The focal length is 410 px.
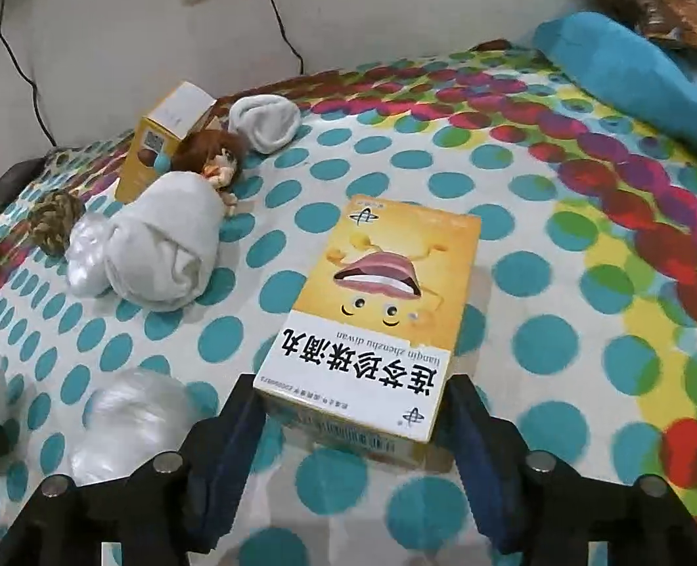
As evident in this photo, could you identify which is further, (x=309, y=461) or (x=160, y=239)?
(x=160, y=239)

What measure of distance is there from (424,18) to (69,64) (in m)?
0.425

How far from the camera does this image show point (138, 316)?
195mm

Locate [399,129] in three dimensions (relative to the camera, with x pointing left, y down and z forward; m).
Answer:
(-0.033, -0.101, 0.251)

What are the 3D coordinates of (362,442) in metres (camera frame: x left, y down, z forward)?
(-0.004, 0.047, 0.112)

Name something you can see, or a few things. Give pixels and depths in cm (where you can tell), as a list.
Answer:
- crumpled clear plastic wad [132,419]
- yellow medicine box [388,308]: 11.7 cm

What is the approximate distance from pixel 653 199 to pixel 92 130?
23.55 inches

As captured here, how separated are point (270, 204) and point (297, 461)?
0.149m

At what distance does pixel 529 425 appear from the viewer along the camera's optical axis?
0.114 m

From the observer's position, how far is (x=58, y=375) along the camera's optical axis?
0.600ft

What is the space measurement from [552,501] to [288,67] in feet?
1.368

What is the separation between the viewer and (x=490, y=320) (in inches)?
5.69

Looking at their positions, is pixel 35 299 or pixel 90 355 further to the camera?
pixel 35 299

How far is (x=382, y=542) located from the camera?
0.103m

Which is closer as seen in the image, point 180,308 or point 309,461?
point 309,461

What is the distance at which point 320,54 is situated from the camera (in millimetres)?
356

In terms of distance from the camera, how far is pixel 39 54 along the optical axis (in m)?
0.346

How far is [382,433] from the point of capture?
10.0 cm
